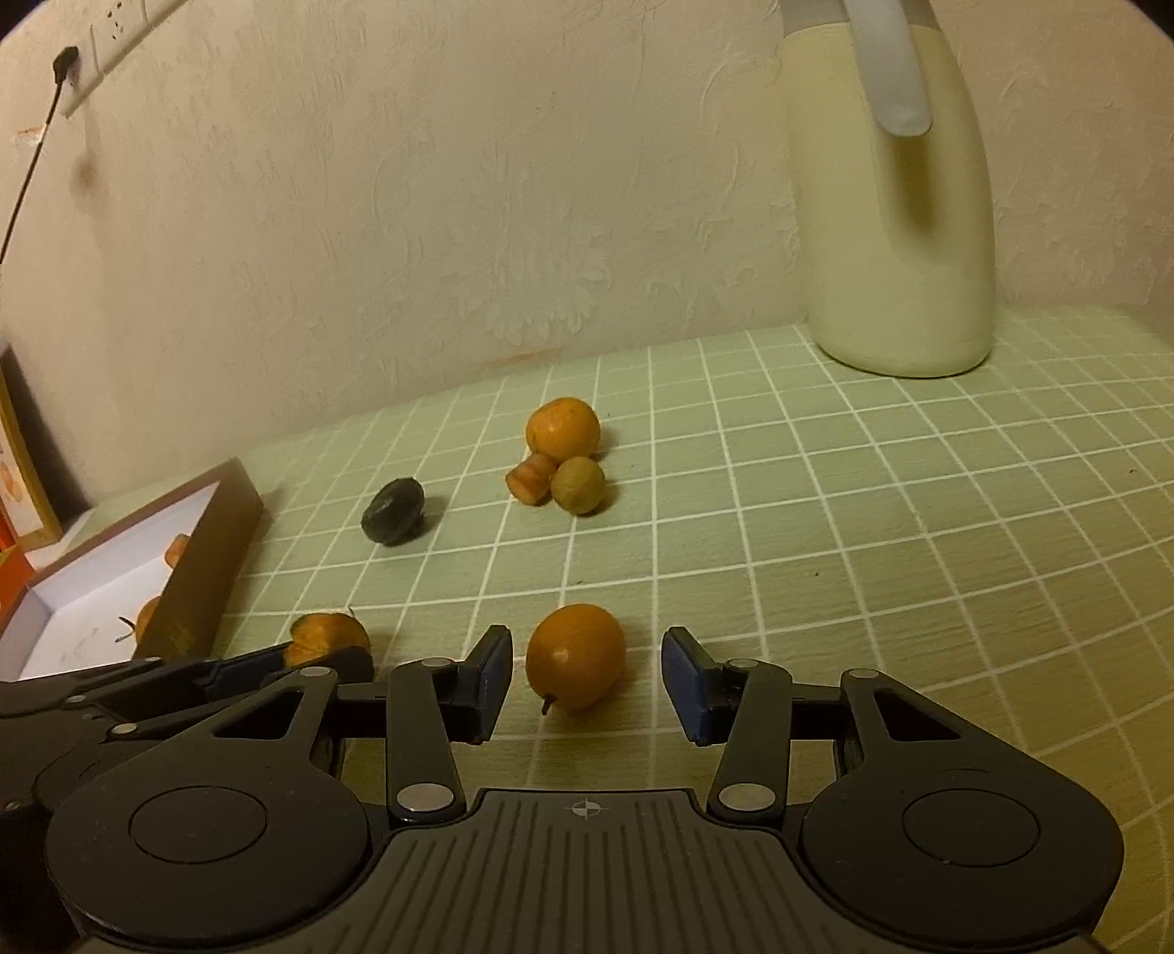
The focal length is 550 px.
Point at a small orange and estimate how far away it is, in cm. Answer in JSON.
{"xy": [575, 655], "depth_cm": 16.1}
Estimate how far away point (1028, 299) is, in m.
0.339
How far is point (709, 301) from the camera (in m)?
0.401
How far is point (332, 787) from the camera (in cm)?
5.5
